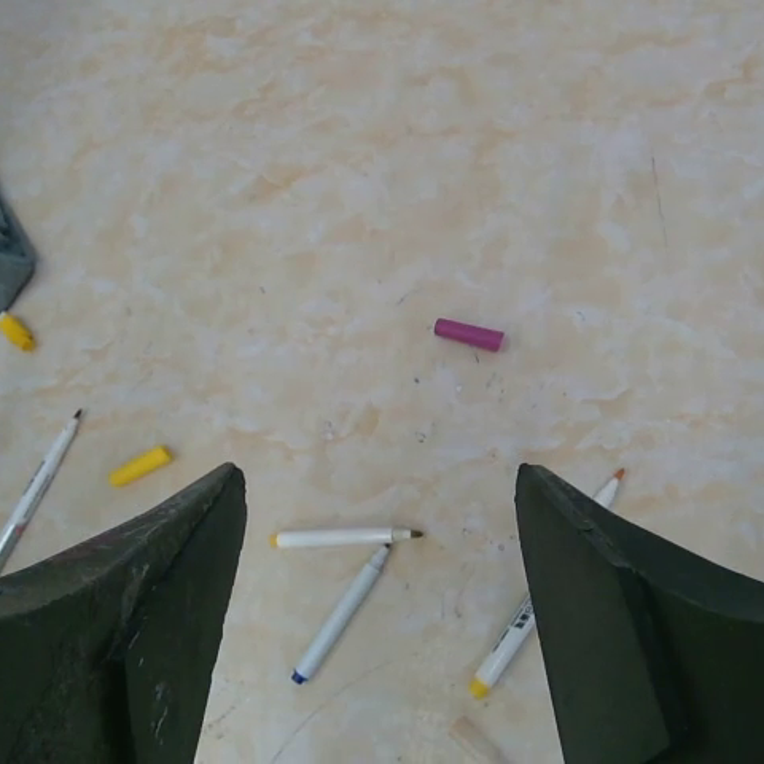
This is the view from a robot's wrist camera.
<question>Suppose the robot is aiming for the magenta cap located at <452, 330> but is positioned above the yellow cap located at <155, 457> by mistake. To fix this, should it move right or left?
Options: left | right</question>
<answer>right</answer>
<question>When the magenta cap located at <452, 330> is pulled away from the yellow cap located at <155, 457>, which side of the magenta cap located at <452, 330> goes first, left or right?
Options: right | left</question>
<answer>right</answer>
